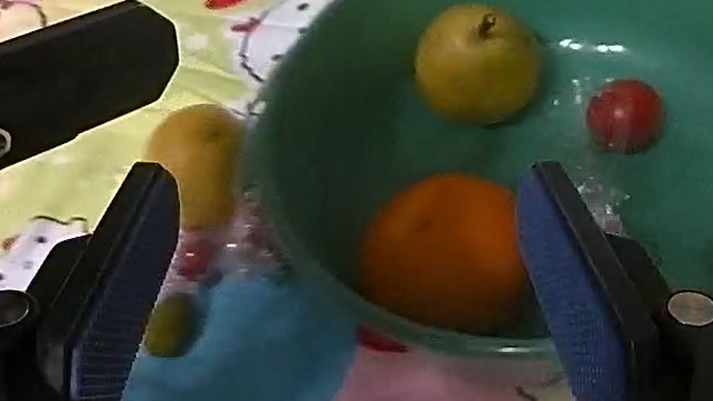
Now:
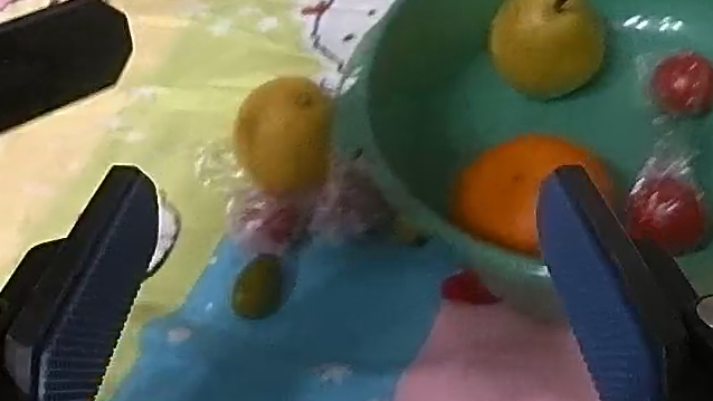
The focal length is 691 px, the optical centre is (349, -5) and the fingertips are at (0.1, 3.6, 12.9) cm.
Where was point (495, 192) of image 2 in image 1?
[405, 236]
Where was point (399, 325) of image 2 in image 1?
[308, 372]
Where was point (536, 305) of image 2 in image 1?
[448, 358]
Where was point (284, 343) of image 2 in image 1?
[192, 385]
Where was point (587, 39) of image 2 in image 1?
[518, 65]
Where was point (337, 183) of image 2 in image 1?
[246, 219]
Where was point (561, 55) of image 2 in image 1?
[490, 82]
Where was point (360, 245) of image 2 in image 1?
[272, 285]
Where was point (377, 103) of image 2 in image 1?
[282, 137]
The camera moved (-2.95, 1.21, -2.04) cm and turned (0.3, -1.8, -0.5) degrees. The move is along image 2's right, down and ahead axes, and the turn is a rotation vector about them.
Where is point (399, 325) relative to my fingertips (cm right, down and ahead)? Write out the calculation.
In image 1: (308, 372)
Lens distortion: too large to triangulate
Depth by eye: about 25.8 cm
Right of the camera: about 2.0 cm
Down from the camera: about 13.4 cm
Offset = (right, down, depth) - fingertips = (2.0, 13.4, 25.8) - (0.1, 3.6, 12.9) = (1.9, 9.8, 12.9) cm
Between the fingers? no
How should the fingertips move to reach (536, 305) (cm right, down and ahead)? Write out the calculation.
In image 1: (448, 358)
Lens distortion: too large to triangulate
Depth by eye: about 22.5 cm
Right of the camera: about 6.8 cm
Down from the camera: about 11.2 cm
Offset = (right, down, depth) - fingertips = (6.8, 11.2, 22.5) - (0.1, 3.6, 12.9) = (6.7, 7.6, 9.6) cm
Between the fingers? no
